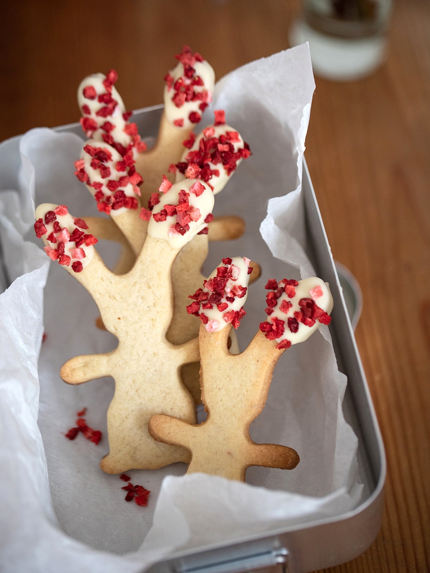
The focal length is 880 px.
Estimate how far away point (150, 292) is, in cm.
30.0
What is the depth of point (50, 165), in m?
0.343
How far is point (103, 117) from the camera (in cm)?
32.4
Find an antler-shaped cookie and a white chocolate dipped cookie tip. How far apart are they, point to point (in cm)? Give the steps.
Antler-shaped cookie: pixel (133, 322), depth: about 30.1 cm
White chocolate dipped cookie tip: pixel (188, 89), depth: about 32.1 cm
Offset across the image: about 8.6 cm
Depth offset = 32.1 - 30.1 = 2.0 cm
Total distance = sqrt(offset across the image^2 + depth offset^2) = sqrt(8.6^2 + 2.0^2) = 8.8 cm
